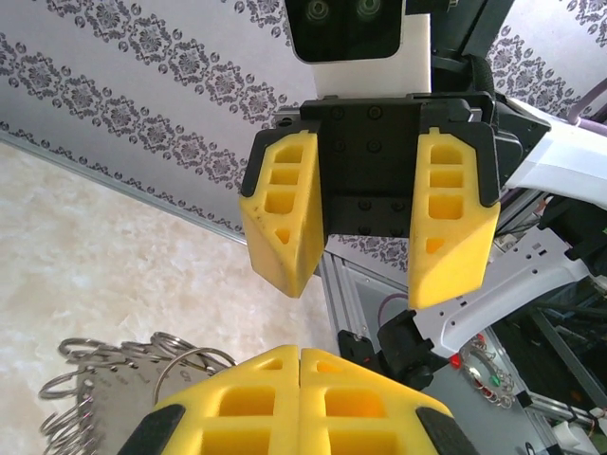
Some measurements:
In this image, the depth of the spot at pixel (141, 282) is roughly 48.0 centimetres.
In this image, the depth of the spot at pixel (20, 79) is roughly 55.1 centimetres.
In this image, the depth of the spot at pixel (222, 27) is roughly 53.3 centimetres.
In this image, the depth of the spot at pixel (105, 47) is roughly 53.6 centimetres.
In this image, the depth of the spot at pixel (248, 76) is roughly 57.7 centimetres.
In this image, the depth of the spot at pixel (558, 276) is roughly 40.4 centimetres.
